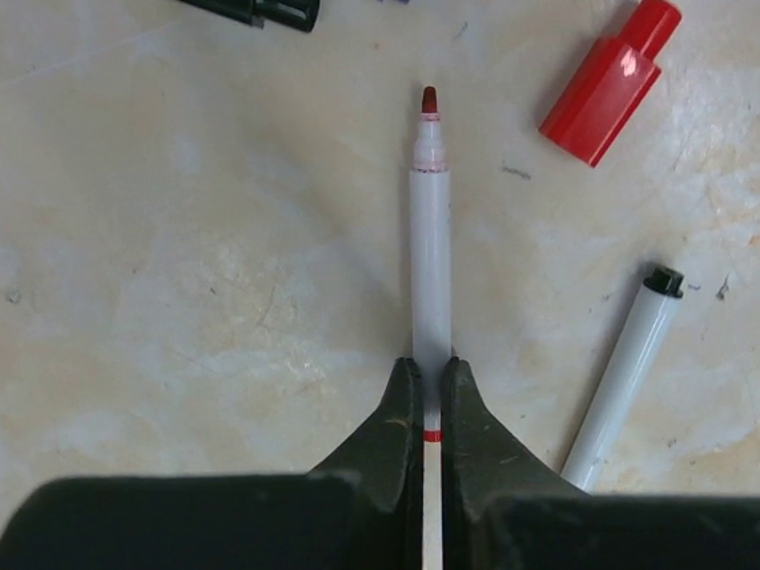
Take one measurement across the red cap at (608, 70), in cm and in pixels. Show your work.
Physical span: about 1.4 cm
Edges: (587, 56), (645, 95)
Span in pixels = sqrt((645 - 587)^2 + (95 - 56)^2) = 70 px
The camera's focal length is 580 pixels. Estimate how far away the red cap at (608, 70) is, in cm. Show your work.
Depth = focal length * physical span / span in pixels = 580 * 1.4 / 70 = 11.6 cm
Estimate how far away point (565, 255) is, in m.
0.14
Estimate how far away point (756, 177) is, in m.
0.13
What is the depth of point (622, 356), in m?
0.14
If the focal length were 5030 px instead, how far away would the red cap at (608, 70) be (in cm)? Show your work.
Depth = focal length * physical span / span in pixels = 5030 * 1.4 / 70 = 100.6 cm
